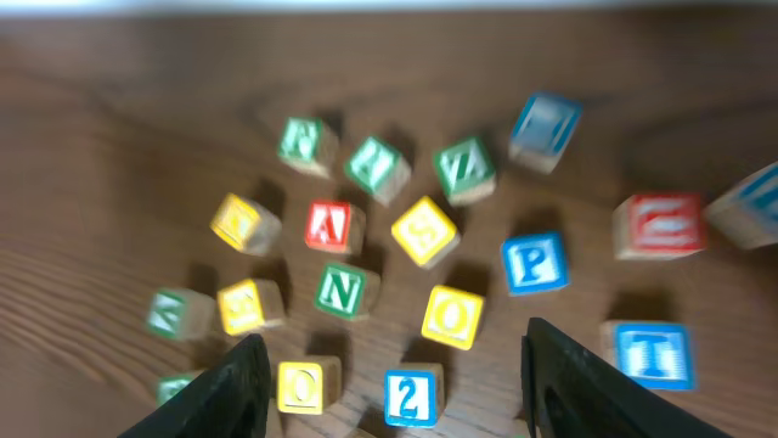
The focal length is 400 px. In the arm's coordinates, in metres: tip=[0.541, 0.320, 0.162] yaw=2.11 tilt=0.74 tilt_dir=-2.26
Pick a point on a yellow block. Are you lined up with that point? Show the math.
Yellow block: at (450, 327)
Where the gripper would land if lowered straight down: (457, 340)
Error right in the image: about -0.004 m
Error up in the image: about 0.007 m
Image right, in the arm's axes = (cos(yaw), sin(yaw)) = (cos(2.11), sin(2.11)) = (-0.513, 0.858)
Image up, in the arm's axes = (-sin(yaw), cos(yaw)) = (-0.858, -0.513)
Move = error right * image right + error up * image up = -0.004 * (-0.513, 0.858) + 0.007 * (-0.858, -0.513) = (-0.004, -0.007) m
New position = tip + move = (0.541, 0.320) + (-0.004, -0.007) = (0.537, 0.313) m
Distance to move = sqrt((-0.004)^2 + (-0.007)^2) = 0.008 m
Lined up (within 0.02 m)? 0.008 < 0.02, so yes
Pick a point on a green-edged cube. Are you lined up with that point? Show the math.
Green-edged cube: at (463, 163)
Where the gripper would land if lowered straight down: (457, 340)
Error right in the image: about 0.008 m
Error up in the image: about 0.103 m
Image right, in the arm's axes = (cos(yaw), sin(yaw)) = (cos(2.11), sin(2.11)) = (-0.513, 0.858)
Image up, in the arm's axes = (-sin(yaw), cos(yaw)) = (-0.858, -0.513)
Move = error right * image right + error up * image up = 0.008 * (-0.513, 0.858) + 0.103 * (-0.858, -0.513) = (-0.092, -0.046) m
New position = tip + move = (0.541, 0.320) + (-0.092, -0.046) = (0.449, 0.274) m
Distance to move = sqrt((-0.092)^2 + (-0.046)^2) = 0.103 m
Lined up (within 0.02 m)? 0.103 >= 0.02, so no
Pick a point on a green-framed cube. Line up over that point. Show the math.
Green-framed cube: at (349, 285)
Where the gripper would land if lowered straight down: (457, 340)
Error right in the image: about -0.066 m
Error up in the image: about 0.031 m
Image right, in the arm's axes = (cos(yaw), sin(yaw)) = (cos(2.11), sin(2.11)) = (-0.513, 0.858)
Image up, in the arm's axes = (-sin(yaw), cos(yaw)) = (-0.858, -0.513)
Move = error right * image right + error up * image up = -0.066 * (-0.513, 0.858) + 0.031 * (-0.858, -0.513) = (0.007, -0.073) m
New position = tip + move = (0.541, 0.320) + (0.007, -0.073) = (0.548, 0.247) m
Distance to move = sqrt(0.007^2 + (-0.073)^2) = 0.073 m
Lined up already (within 0.02 m)? 0.073 >= 0.02, so no
